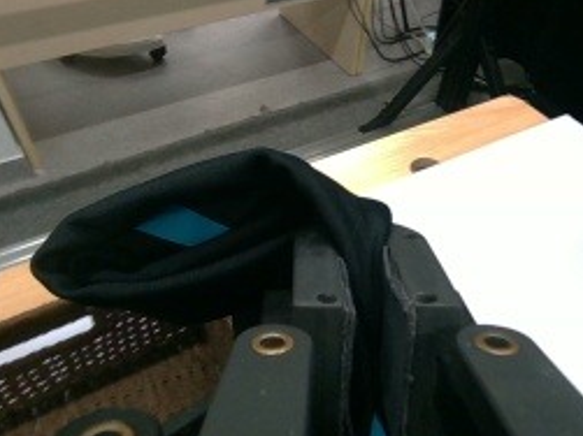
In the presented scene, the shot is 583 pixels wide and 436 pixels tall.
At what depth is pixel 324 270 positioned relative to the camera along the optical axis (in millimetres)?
89

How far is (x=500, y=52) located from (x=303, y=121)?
726 mm

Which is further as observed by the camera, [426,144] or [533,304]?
[426,144]

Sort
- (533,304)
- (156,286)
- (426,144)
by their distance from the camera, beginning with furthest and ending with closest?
1. (426,144)
2. (533,304)
3. (156,286)

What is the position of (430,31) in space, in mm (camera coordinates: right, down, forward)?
(609, -816, 2208)

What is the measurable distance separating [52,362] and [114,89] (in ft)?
5.238

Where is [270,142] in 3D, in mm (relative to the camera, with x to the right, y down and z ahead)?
(-68, -248, 1679)

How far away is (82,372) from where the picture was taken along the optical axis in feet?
1.402

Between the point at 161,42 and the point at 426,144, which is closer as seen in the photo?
the point at 426,144

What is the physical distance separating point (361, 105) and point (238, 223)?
1.790m

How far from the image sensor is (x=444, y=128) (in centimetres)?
75.5

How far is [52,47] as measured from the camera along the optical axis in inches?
53.14

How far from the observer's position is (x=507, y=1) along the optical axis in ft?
5.363

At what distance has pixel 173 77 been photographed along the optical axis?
1.895m

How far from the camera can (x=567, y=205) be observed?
0.619m

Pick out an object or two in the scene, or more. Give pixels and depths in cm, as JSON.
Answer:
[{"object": "black cloth", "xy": [233, 216], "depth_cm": 12.5}]

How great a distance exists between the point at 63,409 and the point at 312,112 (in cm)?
150.9

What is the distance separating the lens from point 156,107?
1.765 metres
